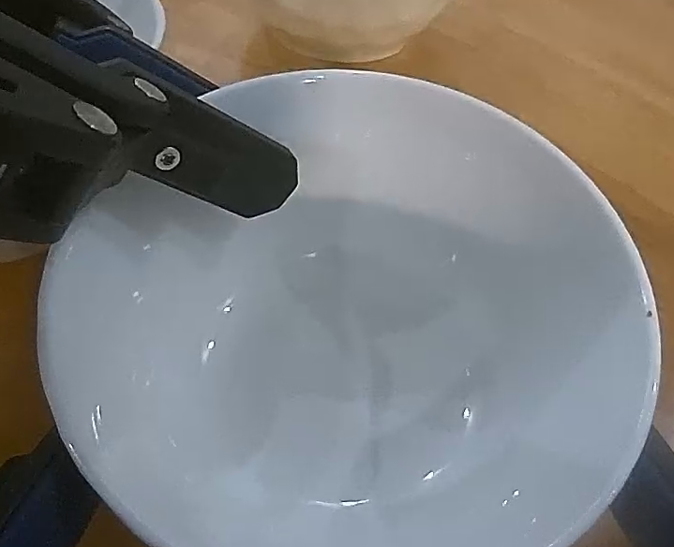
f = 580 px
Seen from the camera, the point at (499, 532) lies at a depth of 9.2 centimeters.
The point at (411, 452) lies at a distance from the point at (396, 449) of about 0.4 centimeters.
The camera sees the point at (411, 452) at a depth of 13.3 centimeters.
